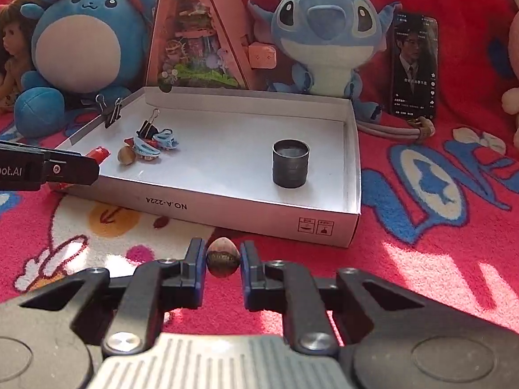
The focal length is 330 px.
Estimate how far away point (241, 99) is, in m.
0.438
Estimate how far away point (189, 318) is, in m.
0.198
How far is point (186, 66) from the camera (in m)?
0.468
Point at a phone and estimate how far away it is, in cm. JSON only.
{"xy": [414, 33], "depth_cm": 40.0}
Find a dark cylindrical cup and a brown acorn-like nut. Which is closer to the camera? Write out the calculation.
Dark cylindrical cup: at (291, 155), depth: about 30.0 cm
Brown acorn-like nut: at (221, 256), depth: about 12.8 cm
Depths: 12.8 < 30.0
Closer: brown acorn-like nut
